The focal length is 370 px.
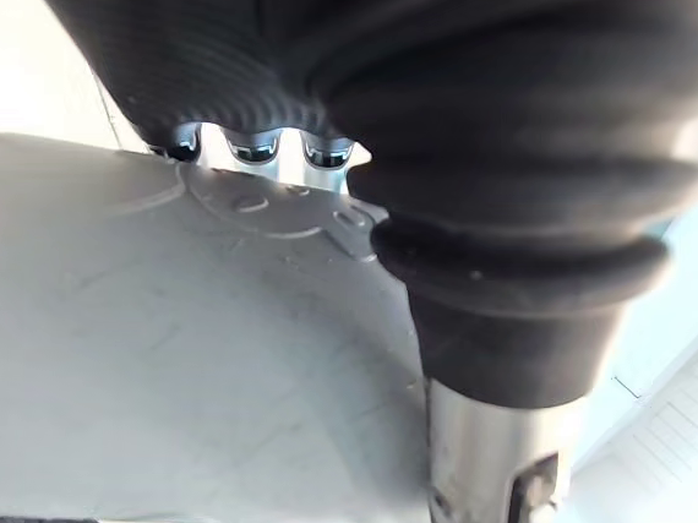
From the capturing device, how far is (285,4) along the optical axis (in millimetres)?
54

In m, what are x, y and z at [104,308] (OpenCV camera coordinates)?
(-0.053, 0.010, 0.081)

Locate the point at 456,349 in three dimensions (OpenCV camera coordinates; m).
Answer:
(0.018, 0.015, 0.062)

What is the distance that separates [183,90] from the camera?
7.9 centimetres

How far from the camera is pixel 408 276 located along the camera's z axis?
0.062 metres

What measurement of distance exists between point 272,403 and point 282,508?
2.0 centimetres

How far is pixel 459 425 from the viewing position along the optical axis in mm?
67

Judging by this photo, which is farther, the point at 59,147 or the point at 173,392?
the point at 59,147

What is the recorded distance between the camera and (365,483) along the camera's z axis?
75mm

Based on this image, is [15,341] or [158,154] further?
[158,154]

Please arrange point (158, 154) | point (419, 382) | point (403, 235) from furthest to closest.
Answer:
point (158, 154), point (419, 382), point (403, 235)

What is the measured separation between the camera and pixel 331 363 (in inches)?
3.29

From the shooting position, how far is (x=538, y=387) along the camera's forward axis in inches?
2.44

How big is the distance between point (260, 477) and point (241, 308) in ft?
0.116

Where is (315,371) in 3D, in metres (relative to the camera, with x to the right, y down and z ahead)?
(-0.007, 0.025, 0.083)

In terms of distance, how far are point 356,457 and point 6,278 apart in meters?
0.083

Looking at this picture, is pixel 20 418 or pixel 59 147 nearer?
pixel 20 418

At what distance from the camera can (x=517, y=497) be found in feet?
0.230

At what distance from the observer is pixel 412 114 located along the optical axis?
5.3cm

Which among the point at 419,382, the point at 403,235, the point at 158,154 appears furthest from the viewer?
the point at 158,154

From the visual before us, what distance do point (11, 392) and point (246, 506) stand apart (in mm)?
49

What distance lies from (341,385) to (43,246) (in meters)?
0.073

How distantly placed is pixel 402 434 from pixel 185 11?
88 millimetres
